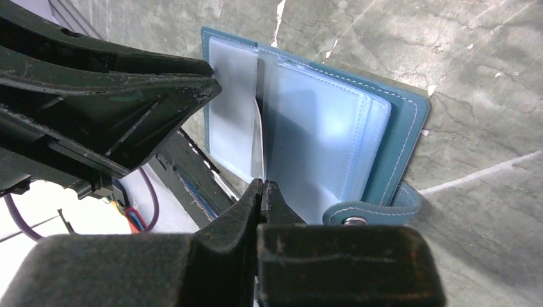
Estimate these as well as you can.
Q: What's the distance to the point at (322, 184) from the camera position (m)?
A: 0.158 m
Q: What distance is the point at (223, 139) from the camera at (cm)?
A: 21.8 cm
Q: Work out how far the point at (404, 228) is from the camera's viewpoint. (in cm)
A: 3.5 cm
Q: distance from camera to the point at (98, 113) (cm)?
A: 15.1 cm
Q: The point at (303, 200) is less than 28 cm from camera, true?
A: Yes
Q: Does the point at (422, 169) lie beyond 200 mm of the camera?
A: No
